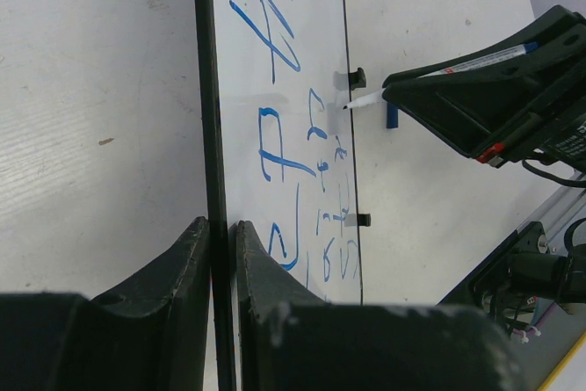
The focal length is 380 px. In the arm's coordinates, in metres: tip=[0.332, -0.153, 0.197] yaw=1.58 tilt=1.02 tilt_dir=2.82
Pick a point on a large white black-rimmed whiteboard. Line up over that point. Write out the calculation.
Large white black-rimmed whiteboard: pixel (278, 8)
Spot straight below the gripper: (127, 215)
Gap right in the picture ≈ 0.047 m
Gap up in the picture ≈ 0.115 m
Picture right, in the arm's axes = (cos(yaw), sin(yaw)) = (cos(1.58), sin(1.58)) = (-0.009, 1.000)
Picture up, in the arm's axes = (-sin(yaw), cos(yaw)) = (-1.000, -0.009)
Move = gap right × picture right + gap up × picture up = 0.047 × (-0.009, 1.000) + 0.115 × (-1.000, -0.009) = (-0.115, 0.046) m
Goal = tip + move = (0.332, -0.153) + (-0.115, 0.046) = (0.217, -0.107) m
Length of the move = √((-0.115)² + 0.046²) = 0.124 m
Lined up to begin with (within 0.02 m)? 0.124 ≥ 0.02, so no
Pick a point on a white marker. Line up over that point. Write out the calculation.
White marker: pixel (519, 50)
Spot straight below the gripper: (127, 215)
Gap right in the picture ≈ 0.218 m
Gap up in the picture ≈ 0.113 m
Picture right, in the arm's axes = (cos(yaw), sin(yaw)) = (cos(1.58), sin(1.58)) = (-0.009, 1.000)
Picture up, in the arm's axes = (-sin(yaw), cos(yaw)) = (-1.000, -0.009)
Move = gap right × picture right + gap up × picture up = 0.218 × (-0.009, 1.000) + 0.113 × (-1.000, -0.009) = (-0.115, 0.217) m
Goal = tip + move = (0.332, -0.153) + (-0.115, 0.217) = (0.217, 0.064) m
Length of the move = √((-0.115)² + 0.217²) = 0.246 m
Lined up to begin with (within 0.02 m)? 0.246 ≥ 0.02, so no
